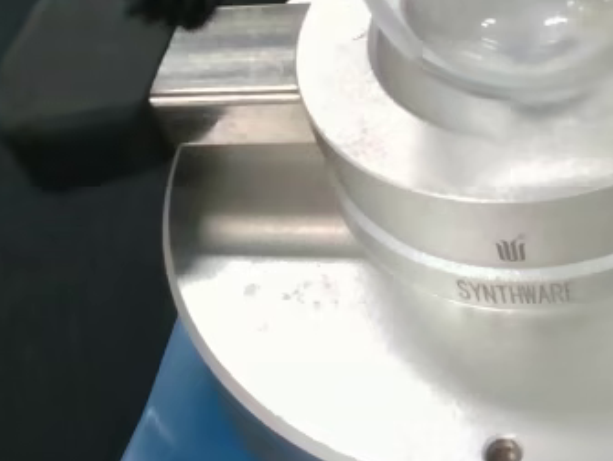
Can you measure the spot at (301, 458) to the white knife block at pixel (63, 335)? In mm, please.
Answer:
No white knife block in this image
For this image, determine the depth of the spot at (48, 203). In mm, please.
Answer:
342
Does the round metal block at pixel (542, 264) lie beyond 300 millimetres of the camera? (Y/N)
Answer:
N
